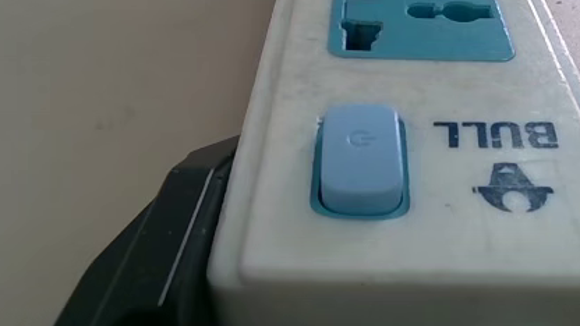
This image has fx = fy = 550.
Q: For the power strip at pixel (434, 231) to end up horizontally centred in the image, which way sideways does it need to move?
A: Left.
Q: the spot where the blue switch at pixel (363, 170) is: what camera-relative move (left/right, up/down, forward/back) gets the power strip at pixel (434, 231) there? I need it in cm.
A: Left: 0.9 centimetres, up: 0.7 centimetres, forward: 0.3 centimetres.
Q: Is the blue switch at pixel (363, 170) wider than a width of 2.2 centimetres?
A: No.
